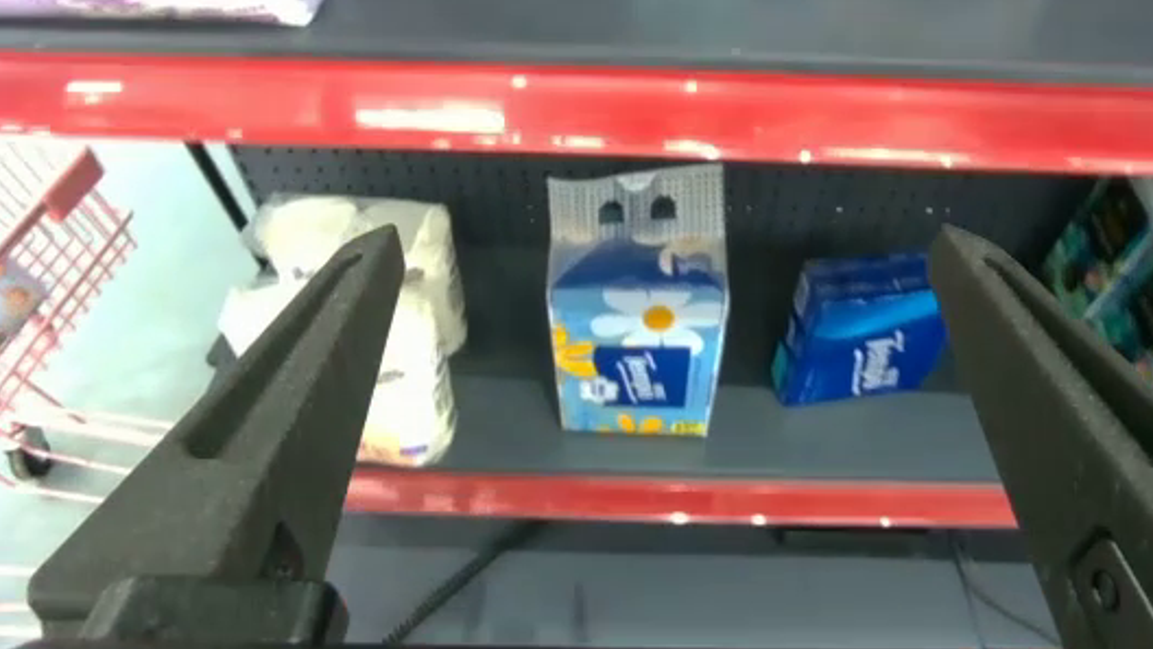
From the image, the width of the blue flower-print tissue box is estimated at 13 cm.
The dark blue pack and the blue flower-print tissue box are 20 cm apart.
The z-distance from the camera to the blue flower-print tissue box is 55 cm.
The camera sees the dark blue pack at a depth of 60 cm.
